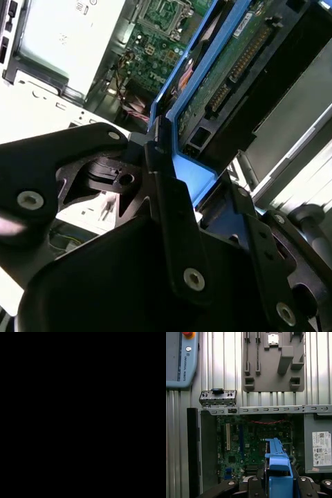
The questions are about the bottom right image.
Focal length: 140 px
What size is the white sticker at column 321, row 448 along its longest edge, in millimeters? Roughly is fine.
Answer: Approximately 77 mm.
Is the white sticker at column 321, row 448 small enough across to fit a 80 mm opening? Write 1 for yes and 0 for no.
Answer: 1
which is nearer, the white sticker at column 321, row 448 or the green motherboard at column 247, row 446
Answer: The white sticker is in front.
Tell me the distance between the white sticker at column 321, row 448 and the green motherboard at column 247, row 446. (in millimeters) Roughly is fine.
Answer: About 236 mm, straight-line.
